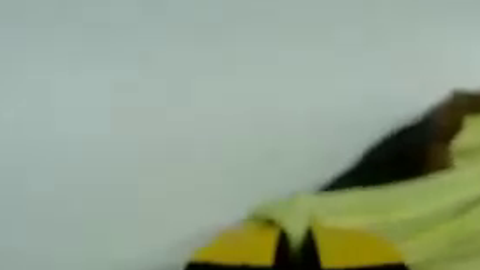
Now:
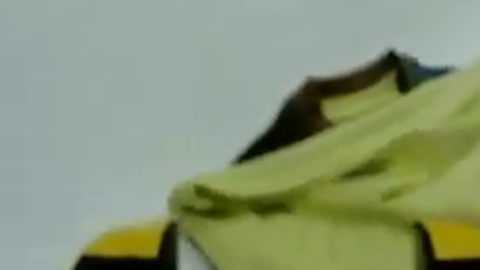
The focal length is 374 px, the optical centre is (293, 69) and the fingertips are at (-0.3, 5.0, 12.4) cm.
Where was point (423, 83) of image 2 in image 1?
out of view
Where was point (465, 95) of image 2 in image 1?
out of view
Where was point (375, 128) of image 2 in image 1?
[471, 184]
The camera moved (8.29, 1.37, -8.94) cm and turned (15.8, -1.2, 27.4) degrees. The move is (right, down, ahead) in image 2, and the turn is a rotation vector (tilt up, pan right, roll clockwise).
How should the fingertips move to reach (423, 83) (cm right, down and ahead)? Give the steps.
Match in image 1: out of view, so can't triangulate
Depth by eye ~ 32.4 cm
Right of the camera ~ 11.7 cm
Down from the camera ~ 1.3 cm
From the fingertips = (right, down, depth) - fingertips = (11.7, 1.3, 32.4) - (-0.3, 5.0, 12.4) = (12.0, -3.7, 20.0) cm
Is that point where the fingertips would close? no
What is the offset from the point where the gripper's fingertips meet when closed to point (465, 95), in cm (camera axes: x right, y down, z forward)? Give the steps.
Match in image 1: out of view, so can't triangulate
Depth by eye ~ 31.5 cm
Right of the camera ~ 15.7 cm
Down from the camera ~ 2.4 cm
From the fingertips = (right, down, depth) - fingertips = (15.7, 2.4, 31.5) - (-0.3, 5.0, 12.4) = (16.0, -2.6, 19.1) cm
Is that point where the fingertips would close? no
